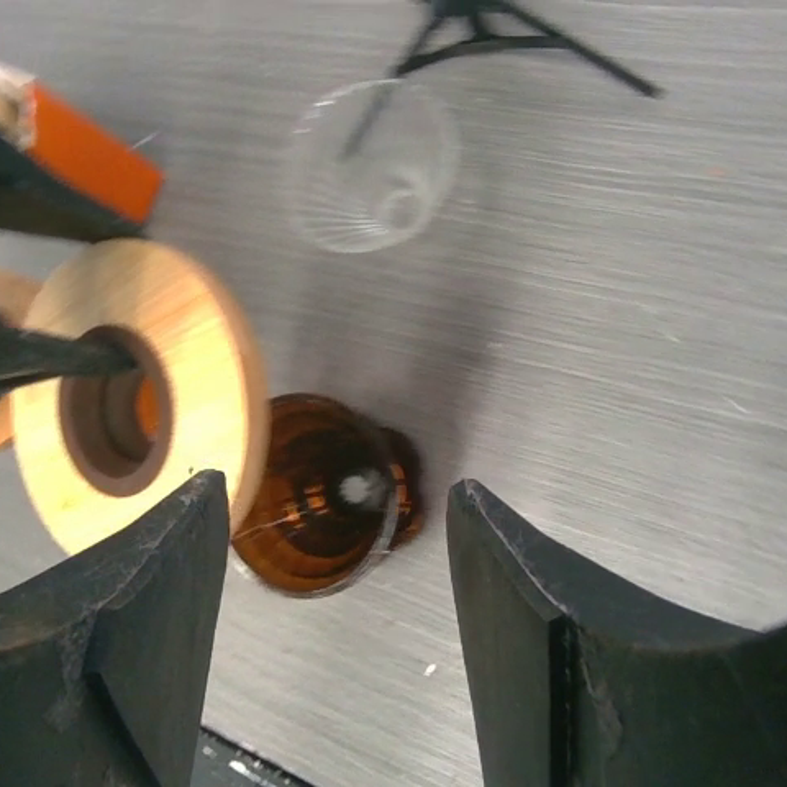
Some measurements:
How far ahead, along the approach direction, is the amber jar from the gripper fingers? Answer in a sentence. Projected onto the approach axis, the distance from the fingertips to the amber jar comes to 6 in.
